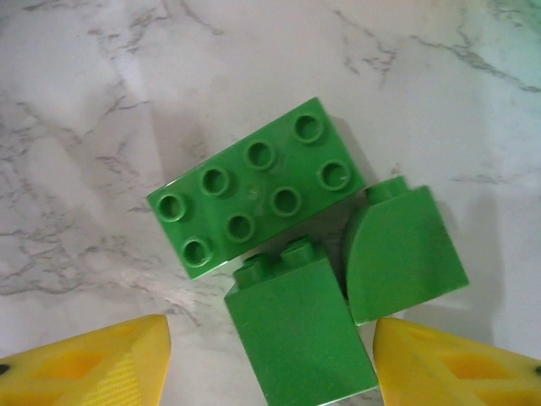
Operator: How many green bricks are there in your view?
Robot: There are three green bricks.
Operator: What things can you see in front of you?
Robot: I can see green toy bricks on a white marble-patterned surface, along with my yellow gripper fingers.
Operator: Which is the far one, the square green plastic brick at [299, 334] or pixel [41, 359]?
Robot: The square green plastic brick at [299, 334] is further away.
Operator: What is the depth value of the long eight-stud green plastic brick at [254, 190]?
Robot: Looks like 10.1 centimeters.
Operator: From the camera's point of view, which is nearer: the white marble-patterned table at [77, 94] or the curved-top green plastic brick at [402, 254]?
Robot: I'd say the curved-top green plastic brick.
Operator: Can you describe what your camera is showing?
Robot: My camera looks down at a group of green plastic toy bricks lying close together on a white surface with grey marble veins, with my yellow gripper fingers at the lower corners.
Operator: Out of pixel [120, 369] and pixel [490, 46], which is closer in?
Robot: That would be pixel [120, 369].
